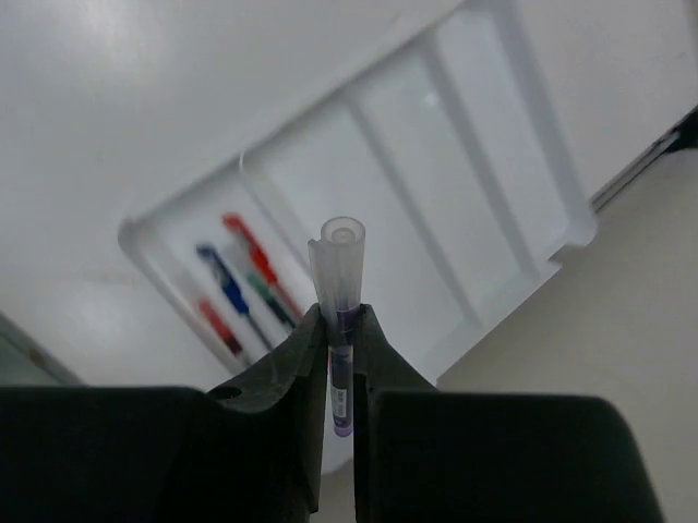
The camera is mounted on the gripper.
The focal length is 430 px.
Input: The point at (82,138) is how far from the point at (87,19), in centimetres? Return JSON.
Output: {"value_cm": 7.6}
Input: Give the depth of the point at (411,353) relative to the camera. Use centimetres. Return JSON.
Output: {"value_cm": 42.4}
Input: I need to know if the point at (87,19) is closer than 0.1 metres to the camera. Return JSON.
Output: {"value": false}
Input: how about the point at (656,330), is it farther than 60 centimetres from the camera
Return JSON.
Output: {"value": false}
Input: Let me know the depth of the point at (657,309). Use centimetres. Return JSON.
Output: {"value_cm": 38.8}
